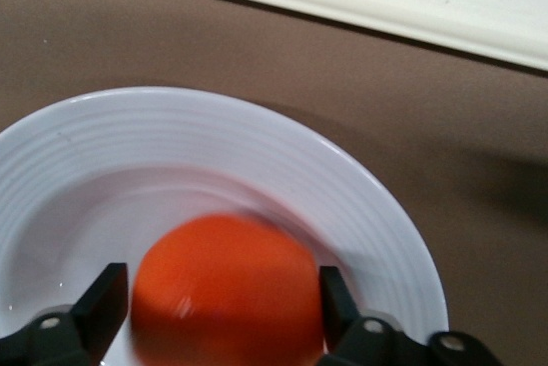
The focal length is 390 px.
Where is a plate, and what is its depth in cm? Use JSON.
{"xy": [75, 191], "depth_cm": 15.7}
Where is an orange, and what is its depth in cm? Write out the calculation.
Position in the image: (226, 301)
Edges: (133, 298), (318, 298)
Size in pixels = 318 - 133 = 185 px
Physical size: about 6.4 cm
Depth = focal length * physical size / size in pixels = 390 * 6.4 / 185 = 13.5 cm
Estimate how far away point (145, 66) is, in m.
0.16
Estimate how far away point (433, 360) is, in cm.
9.9
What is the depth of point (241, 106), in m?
0.13
